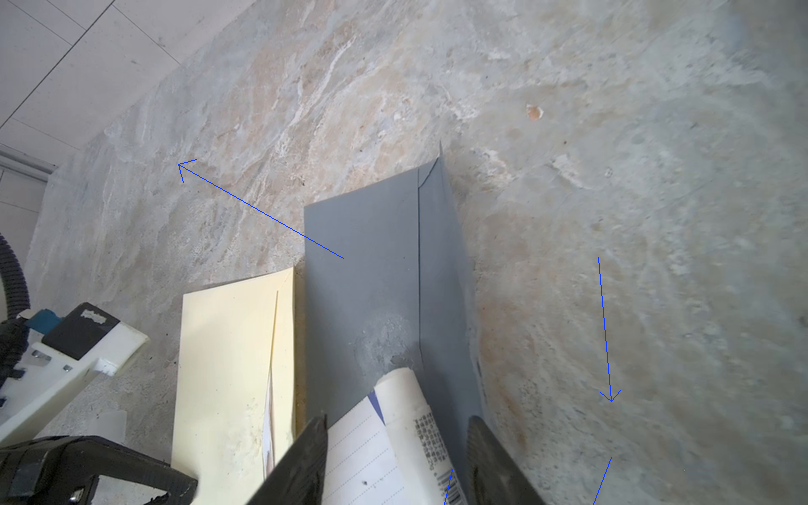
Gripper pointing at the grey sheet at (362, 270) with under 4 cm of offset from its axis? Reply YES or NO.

YES

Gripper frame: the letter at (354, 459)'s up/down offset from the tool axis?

7.6 cm down

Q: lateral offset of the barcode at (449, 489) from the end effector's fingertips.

2.6 cm to the right

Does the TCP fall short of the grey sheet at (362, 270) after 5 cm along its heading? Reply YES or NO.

YES

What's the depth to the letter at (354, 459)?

16.4 cm

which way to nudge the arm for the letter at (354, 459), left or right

left

